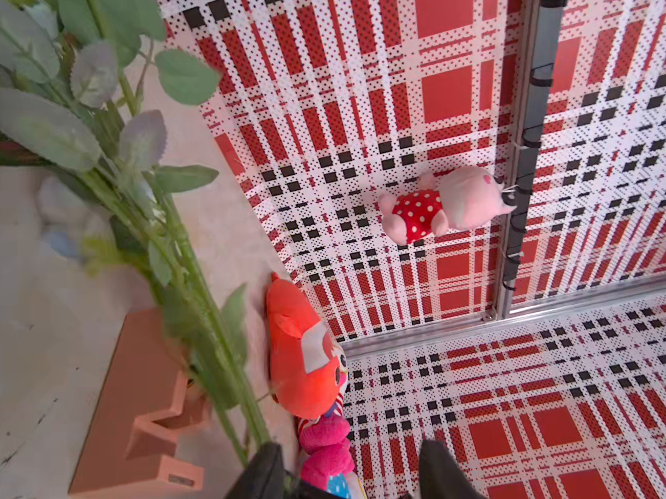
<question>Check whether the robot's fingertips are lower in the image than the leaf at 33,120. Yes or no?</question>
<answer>yes</answer>
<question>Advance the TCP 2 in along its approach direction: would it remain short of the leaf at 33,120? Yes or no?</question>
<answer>yes</answer>
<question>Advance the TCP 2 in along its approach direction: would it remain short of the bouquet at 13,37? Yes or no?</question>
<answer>yes</answer>
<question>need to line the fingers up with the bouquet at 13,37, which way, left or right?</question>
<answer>left</answer>
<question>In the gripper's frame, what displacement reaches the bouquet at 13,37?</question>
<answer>left: 5.9 in / up: 4.1 in / forward: 4.6 in</answer>
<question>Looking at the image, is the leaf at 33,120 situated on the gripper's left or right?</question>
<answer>left</answer>
